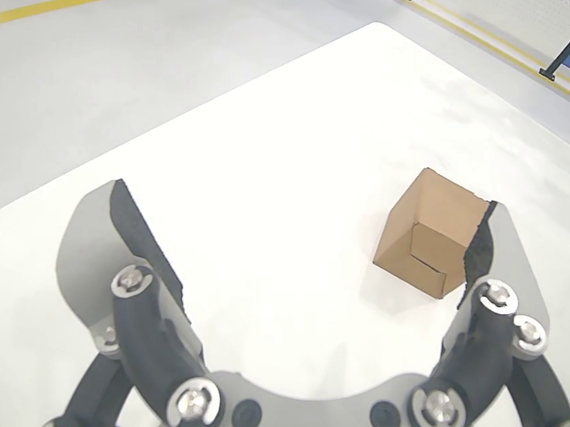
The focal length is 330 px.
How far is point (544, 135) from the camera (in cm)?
65.5
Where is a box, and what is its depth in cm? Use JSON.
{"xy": [429, 231], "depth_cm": 28.0}
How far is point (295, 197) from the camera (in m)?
0.36
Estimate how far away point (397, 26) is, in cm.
240.1
